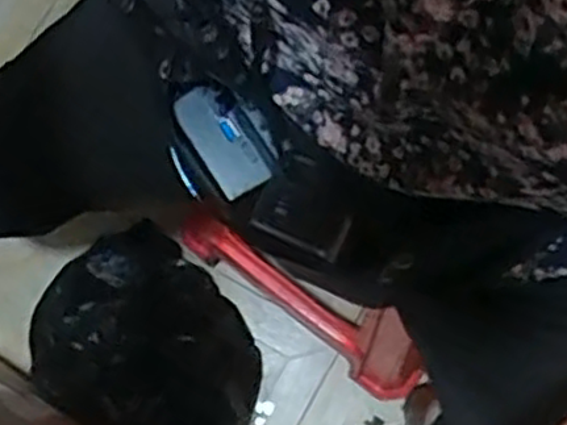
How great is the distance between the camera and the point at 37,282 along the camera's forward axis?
3.805 ft

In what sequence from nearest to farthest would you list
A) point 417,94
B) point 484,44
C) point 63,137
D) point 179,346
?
1. point 484,44
2. point 417,94
3. point 63,137
4. point 179,346

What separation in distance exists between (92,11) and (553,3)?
0.472 m

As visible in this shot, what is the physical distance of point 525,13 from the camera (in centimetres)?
27.5

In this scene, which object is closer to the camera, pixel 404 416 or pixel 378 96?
pixel 378 96

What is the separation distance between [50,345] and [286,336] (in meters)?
0.315

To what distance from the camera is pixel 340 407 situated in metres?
1.112

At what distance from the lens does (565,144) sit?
30.3 centimetres

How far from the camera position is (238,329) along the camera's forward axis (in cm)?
106.7

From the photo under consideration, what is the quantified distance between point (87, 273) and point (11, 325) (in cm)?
12.5

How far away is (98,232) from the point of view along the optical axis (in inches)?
44.97

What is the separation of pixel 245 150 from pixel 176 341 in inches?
23.09

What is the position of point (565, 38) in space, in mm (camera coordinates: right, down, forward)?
(90, -56, 271)

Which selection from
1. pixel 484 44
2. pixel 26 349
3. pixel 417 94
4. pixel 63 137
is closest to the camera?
pixel 484 44

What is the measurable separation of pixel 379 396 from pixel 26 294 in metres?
0.503

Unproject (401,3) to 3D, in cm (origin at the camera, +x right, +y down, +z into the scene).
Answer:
(4.0, -7.1, 28.7)

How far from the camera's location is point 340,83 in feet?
1.214

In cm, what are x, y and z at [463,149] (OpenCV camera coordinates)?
(7.9, -2.8, 36.7)

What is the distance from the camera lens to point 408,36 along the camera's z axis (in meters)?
0.297

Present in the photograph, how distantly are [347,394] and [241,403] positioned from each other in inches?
6.42

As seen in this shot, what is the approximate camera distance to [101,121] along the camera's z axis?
69.1 cm

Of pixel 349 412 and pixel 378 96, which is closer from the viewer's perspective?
pixel 378 96

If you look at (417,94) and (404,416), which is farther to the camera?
(404,416)
